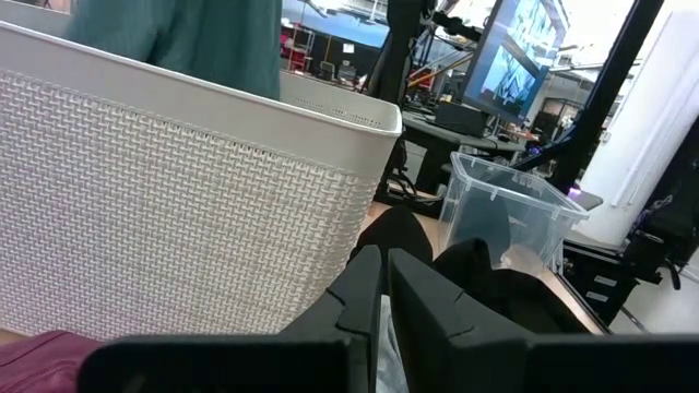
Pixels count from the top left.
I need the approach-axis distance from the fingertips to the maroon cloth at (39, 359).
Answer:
Roughly 0.074 meters.
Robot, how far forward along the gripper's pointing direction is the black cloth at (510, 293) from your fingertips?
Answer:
Approx. 0.270 meters.
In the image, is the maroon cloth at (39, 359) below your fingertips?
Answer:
Yes.
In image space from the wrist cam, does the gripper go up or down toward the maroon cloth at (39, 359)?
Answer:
Down, in its own frame.
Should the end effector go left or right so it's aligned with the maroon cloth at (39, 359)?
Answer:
Looks like left.
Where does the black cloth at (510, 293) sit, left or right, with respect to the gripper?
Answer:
Right, that's it.
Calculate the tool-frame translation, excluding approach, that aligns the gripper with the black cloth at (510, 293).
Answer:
It's 0.182 meters right and 0.200 meters down.
